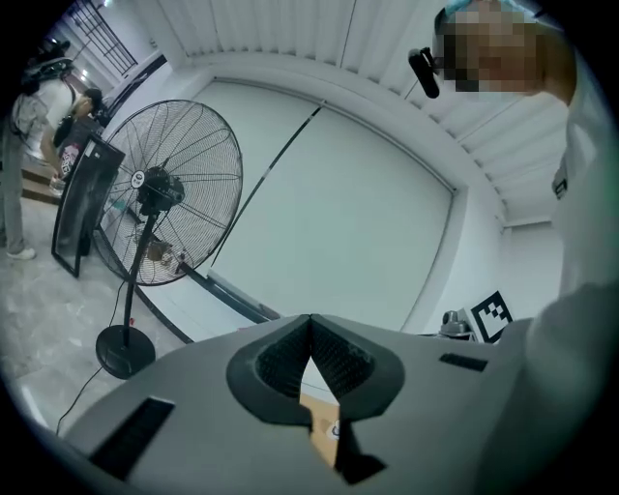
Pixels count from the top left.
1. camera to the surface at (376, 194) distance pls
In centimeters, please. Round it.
117 centimeters
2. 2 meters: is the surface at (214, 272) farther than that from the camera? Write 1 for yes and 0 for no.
0
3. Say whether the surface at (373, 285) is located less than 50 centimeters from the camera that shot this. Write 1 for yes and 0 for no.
0
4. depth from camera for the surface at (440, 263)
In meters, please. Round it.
1.11 meters
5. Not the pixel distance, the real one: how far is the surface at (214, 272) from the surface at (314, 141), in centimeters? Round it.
143 centimeters
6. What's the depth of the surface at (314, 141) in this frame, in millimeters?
1160 millimeters
